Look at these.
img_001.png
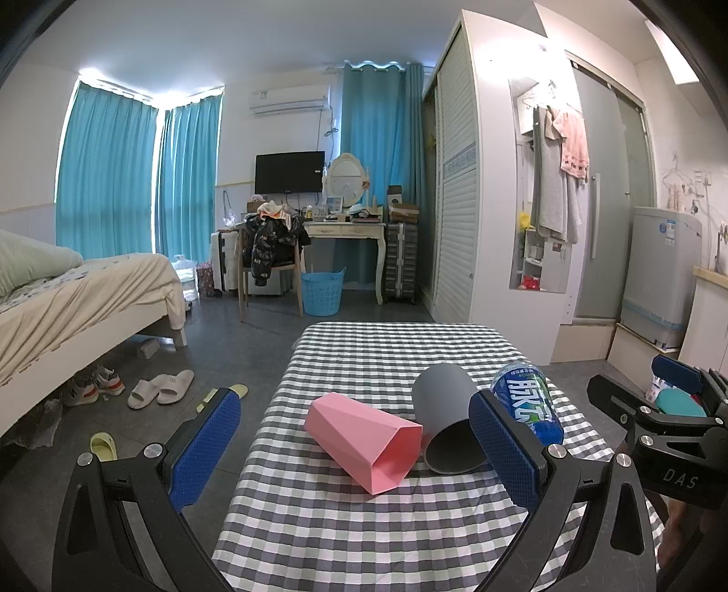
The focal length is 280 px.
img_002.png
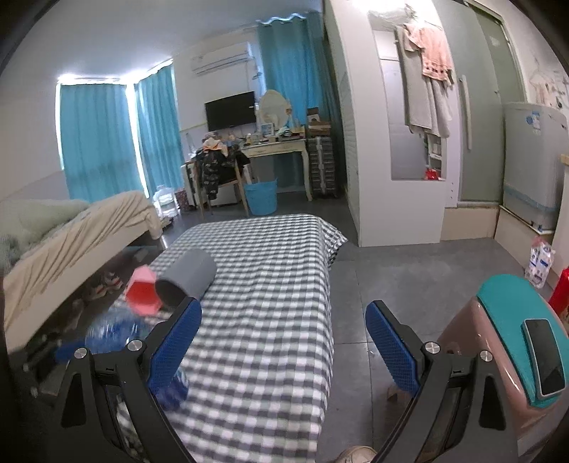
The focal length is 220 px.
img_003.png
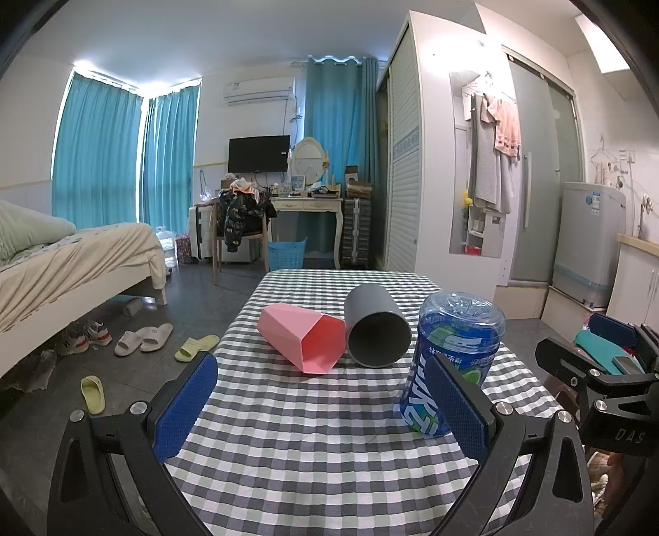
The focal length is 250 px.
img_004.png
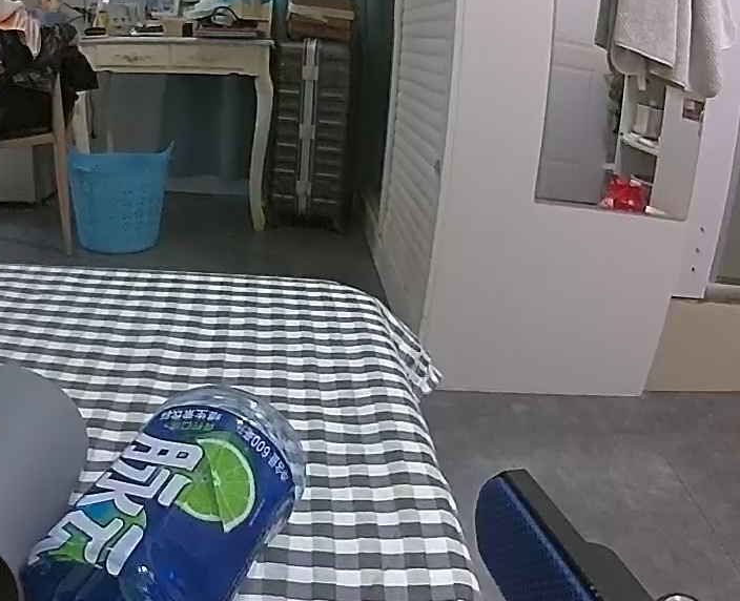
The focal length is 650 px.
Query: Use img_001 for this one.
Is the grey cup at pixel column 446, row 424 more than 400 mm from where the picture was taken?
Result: No
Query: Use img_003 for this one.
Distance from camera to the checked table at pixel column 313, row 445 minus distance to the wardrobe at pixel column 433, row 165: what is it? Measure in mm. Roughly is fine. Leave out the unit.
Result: -984
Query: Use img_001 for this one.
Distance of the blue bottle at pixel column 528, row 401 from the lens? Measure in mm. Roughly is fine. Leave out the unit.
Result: 209
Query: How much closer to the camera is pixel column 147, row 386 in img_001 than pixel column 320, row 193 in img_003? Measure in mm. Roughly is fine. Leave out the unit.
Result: 1397
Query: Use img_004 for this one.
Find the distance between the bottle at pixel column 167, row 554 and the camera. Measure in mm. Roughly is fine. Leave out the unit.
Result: 178
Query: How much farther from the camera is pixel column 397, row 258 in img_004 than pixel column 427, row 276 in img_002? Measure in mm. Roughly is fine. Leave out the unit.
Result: 743
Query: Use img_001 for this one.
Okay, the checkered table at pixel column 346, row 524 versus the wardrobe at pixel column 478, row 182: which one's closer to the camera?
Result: checkered table
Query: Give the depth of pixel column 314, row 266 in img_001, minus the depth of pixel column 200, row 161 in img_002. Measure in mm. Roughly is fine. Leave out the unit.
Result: 992
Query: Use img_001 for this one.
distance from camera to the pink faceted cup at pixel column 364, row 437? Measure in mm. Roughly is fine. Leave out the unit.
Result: 195
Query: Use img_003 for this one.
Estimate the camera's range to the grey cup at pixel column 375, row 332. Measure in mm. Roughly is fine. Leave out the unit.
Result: 315
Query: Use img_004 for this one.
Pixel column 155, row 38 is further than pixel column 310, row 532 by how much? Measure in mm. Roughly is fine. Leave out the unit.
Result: 1840
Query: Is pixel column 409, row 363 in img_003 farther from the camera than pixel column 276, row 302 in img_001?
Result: No
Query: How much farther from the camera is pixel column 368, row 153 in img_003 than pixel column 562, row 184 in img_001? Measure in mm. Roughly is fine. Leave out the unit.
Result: 1517
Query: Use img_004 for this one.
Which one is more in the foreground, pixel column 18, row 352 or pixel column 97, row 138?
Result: pixel column 18, row 352
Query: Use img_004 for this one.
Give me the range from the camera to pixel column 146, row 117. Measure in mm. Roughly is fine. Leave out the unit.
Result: 2541
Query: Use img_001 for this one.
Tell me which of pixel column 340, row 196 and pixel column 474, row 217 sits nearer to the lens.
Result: pixel column 474, row 217
